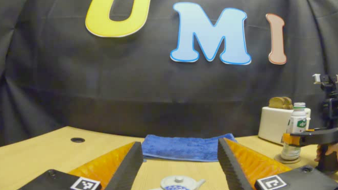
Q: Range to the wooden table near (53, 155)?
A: Approx. 0.384 meters.
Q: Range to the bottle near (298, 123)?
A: Approx. 0.360 meters.
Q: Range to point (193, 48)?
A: Approx. 0.668 meters.
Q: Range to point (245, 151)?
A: Approx. 0.115 meters.
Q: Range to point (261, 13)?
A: Approx. 0.679 meters.
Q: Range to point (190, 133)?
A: Approx. 0.681 meters.
